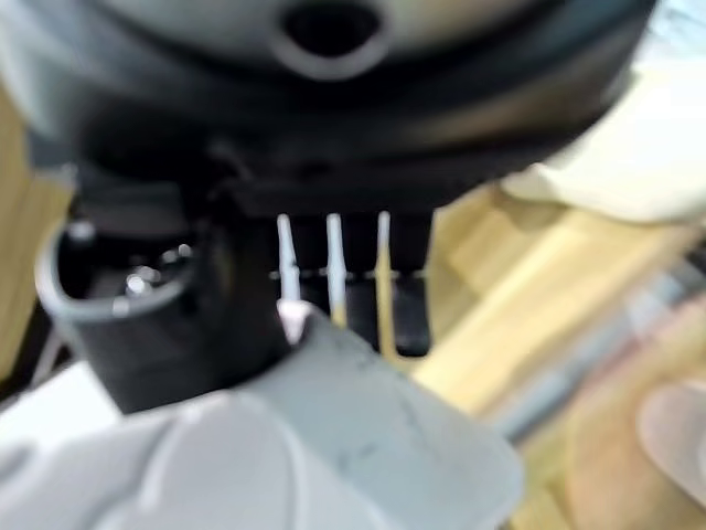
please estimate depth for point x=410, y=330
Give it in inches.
Around 5 inches.
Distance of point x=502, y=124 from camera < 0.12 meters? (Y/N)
Y
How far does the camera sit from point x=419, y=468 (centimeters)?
7 centimeters or so.
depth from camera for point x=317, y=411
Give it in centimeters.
Estimated at 7 centimeters.
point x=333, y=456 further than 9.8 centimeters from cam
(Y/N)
N
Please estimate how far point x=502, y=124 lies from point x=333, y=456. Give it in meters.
It comes to 0.07 meters.
